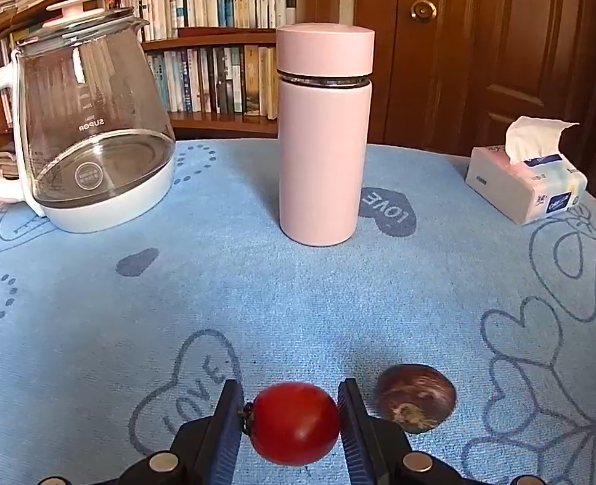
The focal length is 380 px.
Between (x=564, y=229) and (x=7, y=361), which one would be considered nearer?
(x=7, y=361)

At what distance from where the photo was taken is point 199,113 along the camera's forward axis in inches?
45.26

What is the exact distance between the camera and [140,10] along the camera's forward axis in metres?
0.99

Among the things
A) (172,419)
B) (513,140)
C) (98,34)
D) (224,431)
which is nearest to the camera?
(224,431)

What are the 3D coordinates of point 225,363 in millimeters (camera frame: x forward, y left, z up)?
(205, 41, -68)

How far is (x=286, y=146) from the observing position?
264mm

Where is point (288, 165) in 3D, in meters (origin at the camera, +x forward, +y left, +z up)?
(0.272, 0.007, 0.056)

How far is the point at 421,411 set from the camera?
0.15 m

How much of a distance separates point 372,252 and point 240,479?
0.19m

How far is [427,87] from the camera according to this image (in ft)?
3.43

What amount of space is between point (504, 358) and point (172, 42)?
1.16m

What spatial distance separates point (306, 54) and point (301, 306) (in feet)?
0.53

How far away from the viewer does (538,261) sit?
0.949 feet

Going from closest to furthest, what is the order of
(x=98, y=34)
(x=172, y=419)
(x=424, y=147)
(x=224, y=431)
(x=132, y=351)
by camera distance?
(x=224, y=431)
(x=172, y=419)
(x=132, y=351)
(x=98, y=34)
(x=424, y=147)

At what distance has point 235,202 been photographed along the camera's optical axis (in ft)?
1.13

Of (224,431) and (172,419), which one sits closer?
(224,431)

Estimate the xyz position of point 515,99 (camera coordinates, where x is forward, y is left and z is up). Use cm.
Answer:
(96.0, -65.3, 45.4)

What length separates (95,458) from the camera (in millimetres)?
151

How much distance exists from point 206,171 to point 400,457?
14.19 inches

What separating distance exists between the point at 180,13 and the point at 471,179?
1015 millimetres

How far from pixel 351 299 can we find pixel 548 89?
3.611 ft

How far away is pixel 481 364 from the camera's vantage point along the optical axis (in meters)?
0.21

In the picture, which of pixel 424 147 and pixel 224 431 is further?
pixel 424 147
